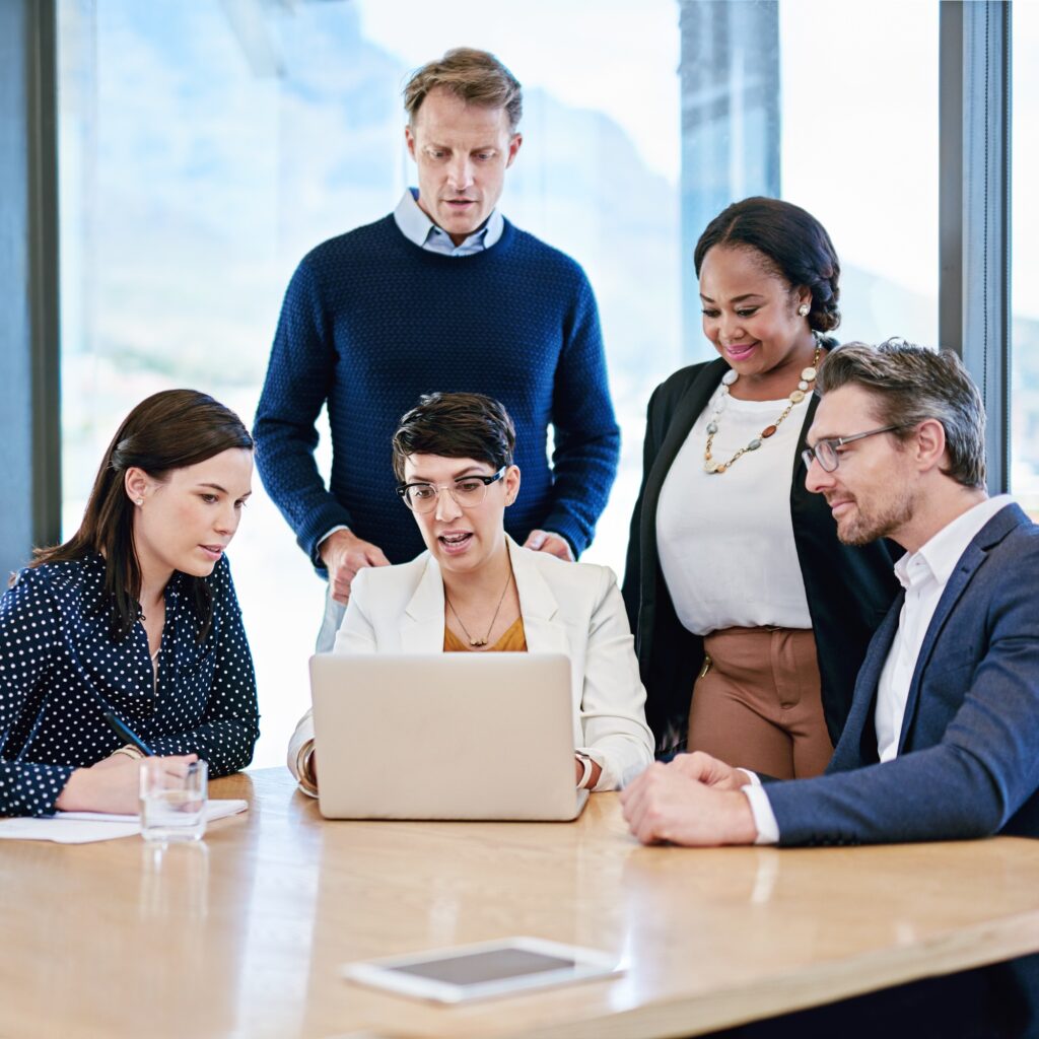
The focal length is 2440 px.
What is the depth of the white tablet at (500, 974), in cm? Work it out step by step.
Edge pixels: (344, 976), (623, 962)
Physical span ≈ 25.8 cm
Span in pixels = √((623 - 344)² + (976 - 962)²) = 279 px
Depth = focal length · physical span / span in pixels = 2440 · 25.8 / 279 = 225.6 cm
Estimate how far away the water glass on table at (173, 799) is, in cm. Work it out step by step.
Edge pixels: (172, 758), (172, 841)
Physical span ≈ 9.6 cm
Span in pixels = 841 - 758 = 83 px
Depth = focal length · physical span / span in pixels = 2440 · 9.6 / 83 = 282.2 cm
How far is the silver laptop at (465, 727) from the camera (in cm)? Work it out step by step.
Edge pixels: (308, 738), (574, 738)
Physical span ≈ 31.4 cm
Span in pixels = 574 - 308 = 266 px
Depth = focal length · physical span / span in pixels = 2440 · 31.4 / 266 = 288.0 cm
